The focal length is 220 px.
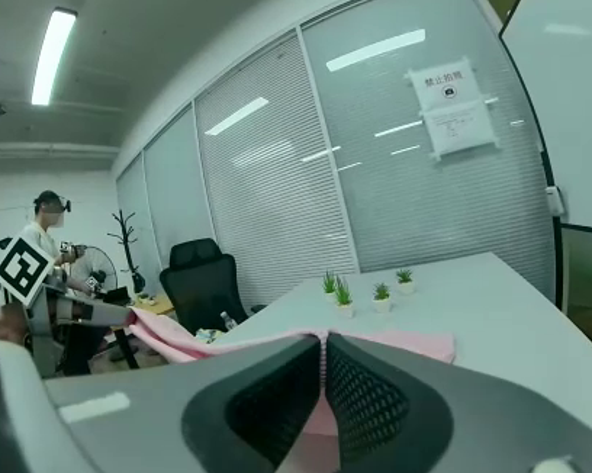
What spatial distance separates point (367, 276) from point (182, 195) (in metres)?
1.794

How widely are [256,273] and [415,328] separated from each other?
1276 millimetres

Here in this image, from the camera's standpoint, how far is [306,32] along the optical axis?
1112mm

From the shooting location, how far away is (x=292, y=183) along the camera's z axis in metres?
1.328

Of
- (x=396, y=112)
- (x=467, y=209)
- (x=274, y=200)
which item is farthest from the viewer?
(x=274, y=200)

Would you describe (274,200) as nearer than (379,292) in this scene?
No

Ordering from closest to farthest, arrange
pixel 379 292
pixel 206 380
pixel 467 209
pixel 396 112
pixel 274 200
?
pixel 206 380, pixel 379 292, pixel 467 209, pixel 396 112, pixel 274 200

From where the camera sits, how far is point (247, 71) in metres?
1.394

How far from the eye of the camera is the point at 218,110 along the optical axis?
1582 millimetres

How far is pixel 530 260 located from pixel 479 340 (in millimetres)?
865

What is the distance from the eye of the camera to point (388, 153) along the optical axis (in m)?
1.018

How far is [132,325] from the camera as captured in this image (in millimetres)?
255

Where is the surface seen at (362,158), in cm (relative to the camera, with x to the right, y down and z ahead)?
(34.6, -41.6, 109.4)

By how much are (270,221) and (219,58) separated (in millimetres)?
1462

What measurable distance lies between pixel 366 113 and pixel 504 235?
94.9cm

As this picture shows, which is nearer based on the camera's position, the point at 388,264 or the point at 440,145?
the point at 440,145

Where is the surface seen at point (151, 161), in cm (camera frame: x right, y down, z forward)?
(-163.6, -81.7, 221.6)

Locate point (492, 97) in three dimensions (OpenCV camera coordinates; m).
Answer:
(0.927, -0.676, 0.696)

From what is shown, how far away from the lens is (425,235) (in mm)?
987

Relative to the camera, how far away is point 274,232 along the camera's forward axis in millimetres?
1456

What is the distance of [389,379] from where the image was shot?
6.2cm

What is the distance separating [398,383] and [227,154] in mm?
1750

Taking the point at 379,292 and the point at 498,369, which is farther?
the point at 379,292
